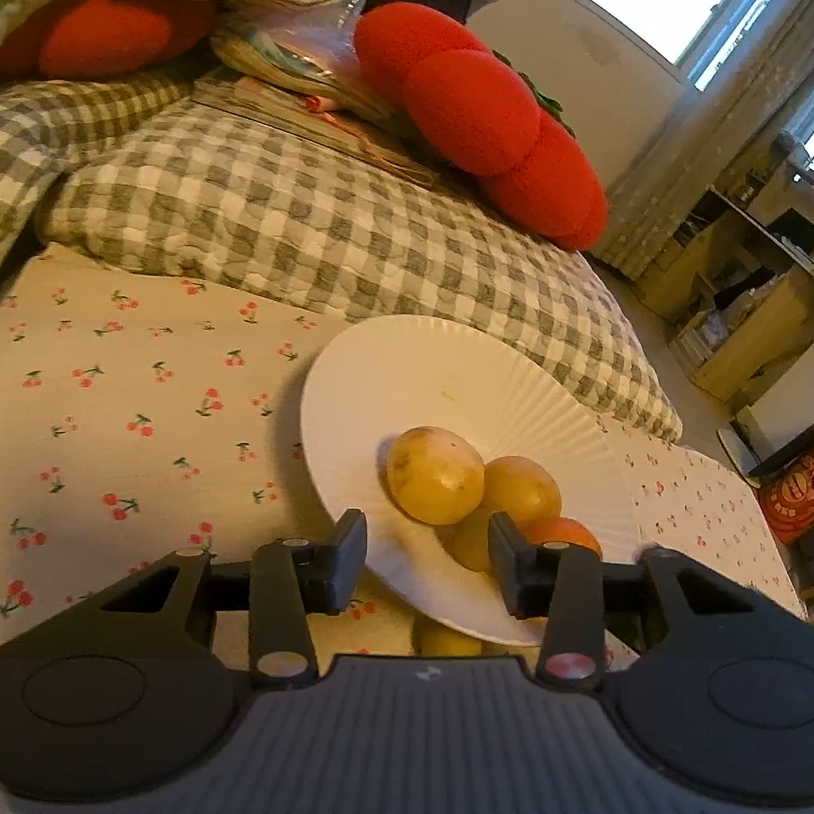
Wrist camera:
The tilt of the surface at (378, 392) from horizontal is 29°.
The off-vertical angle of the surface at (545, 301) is 69°.
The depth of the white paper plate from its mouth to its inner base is 33 millimetres.
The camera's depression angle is 41°.
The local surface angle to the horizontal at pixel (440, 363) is 31°.
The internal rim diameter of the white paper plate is 194 millimetres.
